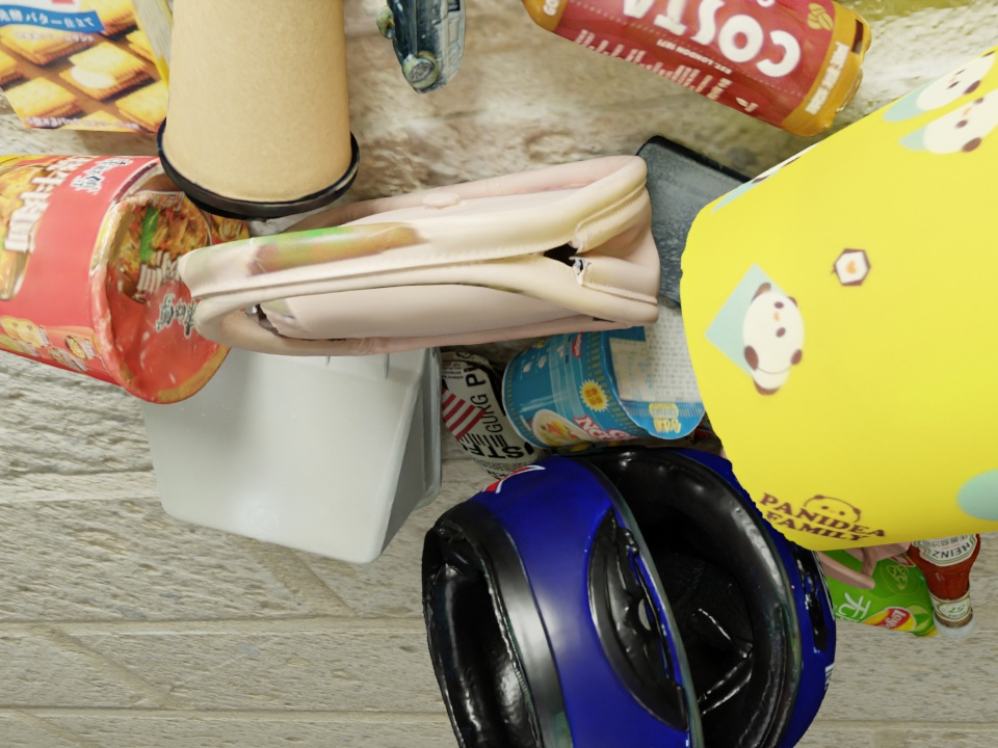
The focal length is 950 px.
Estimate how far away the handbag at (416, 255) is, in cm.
43.6
